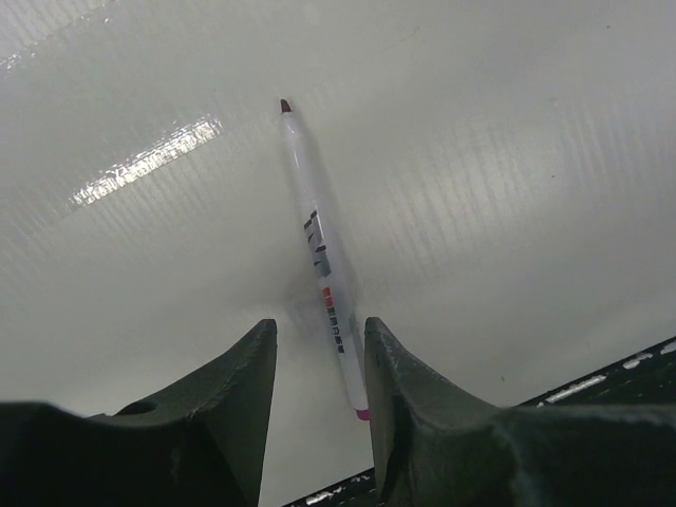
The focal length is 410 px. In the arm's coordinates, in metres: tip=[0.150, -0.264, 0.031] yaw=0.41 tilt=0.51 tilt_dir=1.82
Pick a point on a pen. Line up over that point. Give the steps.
Pen: pixel (330, 266)
Spot straight below the gripper: (318, 306)
Gap right in the picture ≈ 0.004 m
Gap up in the picture ≈ 0.018 m
Picture right, in the arm's axes = (cos(yaw), sin(yaw)) = (cos(0.41), sin(0.41)) = (0.917, 0.399)
Picture up, in the arm's axes = (-sin(yaw), cos(yaw)) = (-0.399, 0.917)
Move = gap right × picture right + gap up × picture up = 0.004 × (0.917, 0.399) + 0.018 × (-0.399, 0.917) = (-0.004, 0.018) m
Target = tip + move = (0.150, -0.264) + (-0.004, 0.018) = (0.146, -0.246) m
Length of the move = √((-0.004)² + 0.018²) = 0.018 m
Already lined up (within 0.02 m)? 0.018 < 0.02, so yes
